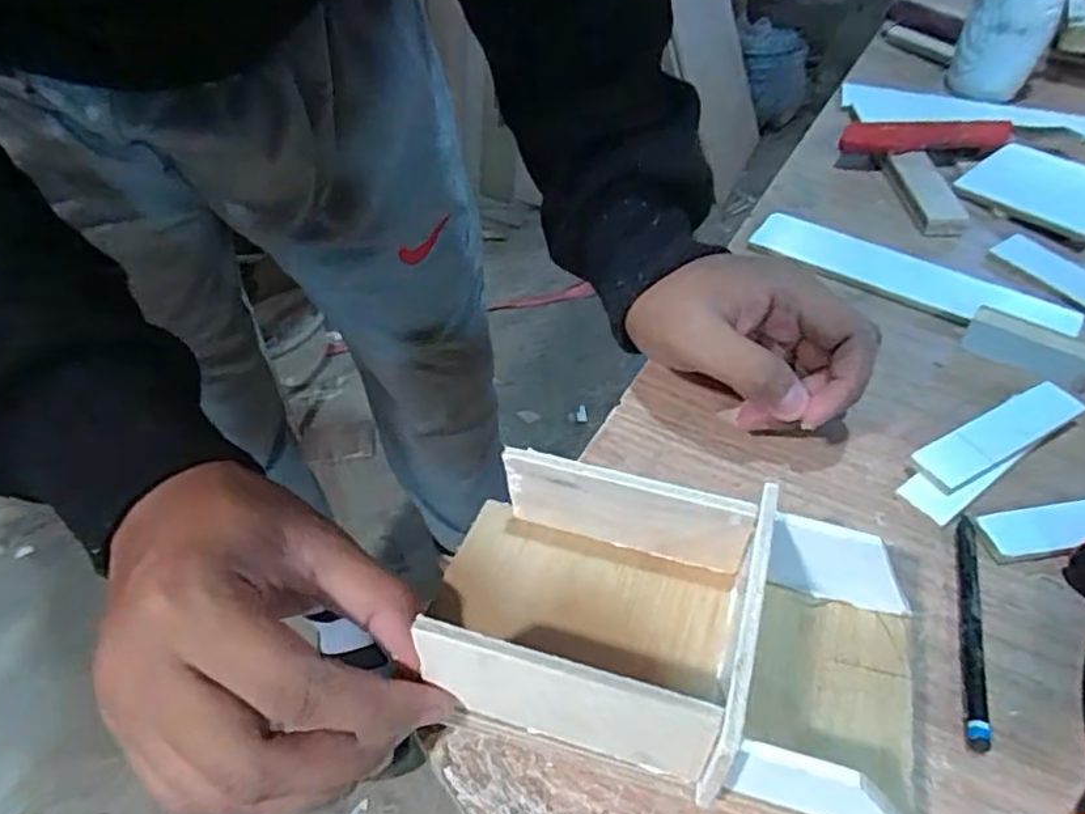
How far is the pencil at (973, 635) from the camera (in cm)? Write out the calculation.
Edges: (961, 516), (979, 753)
Real size parallel to the image plane ≈ 9.1 cm
Size in pixels = √((979 − 961)² + (753 − 516)²) = 238 px
Focal length ≈ 730 px
Depth = focal length × real size ÷ size in pixels = 730 × 9.1 ÷ 238 = 27.9 cm
